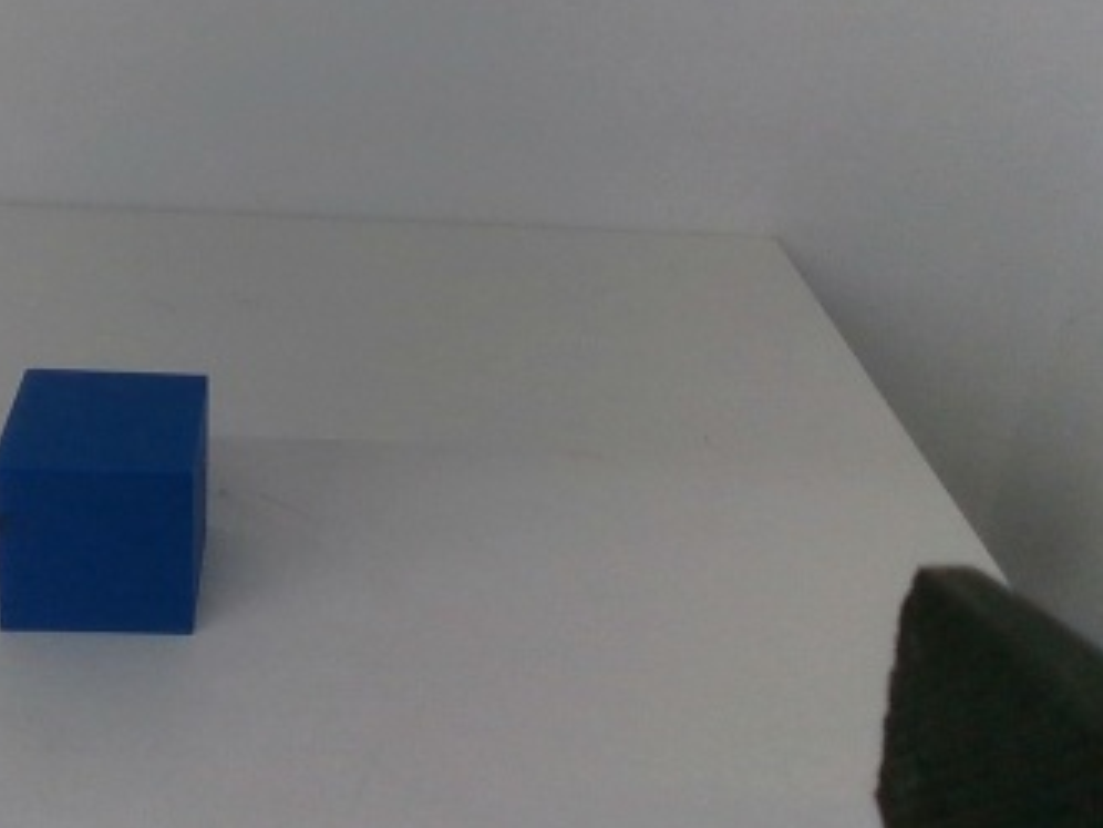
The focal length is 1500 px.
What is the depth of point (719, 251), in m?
0.660
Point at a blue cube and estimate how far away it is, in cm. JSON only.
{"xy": [101, 460], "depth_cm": 37.4}
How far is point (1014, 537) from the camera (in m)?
0.707
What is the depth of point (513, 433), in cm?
49.9
